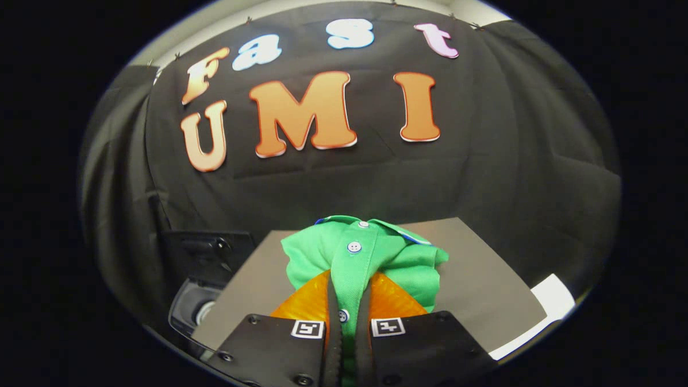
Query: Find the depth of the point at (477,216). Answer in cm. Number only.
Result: 74.8
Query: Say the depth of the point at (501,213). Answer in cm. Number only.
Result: 74.2
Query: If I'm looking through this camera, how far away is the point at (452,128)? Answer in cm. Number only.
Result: 62.0
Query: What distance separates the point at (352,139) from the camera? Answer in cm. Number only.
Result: 64.7
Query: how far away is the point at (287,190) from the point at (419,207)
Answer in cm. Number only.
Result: 54.9
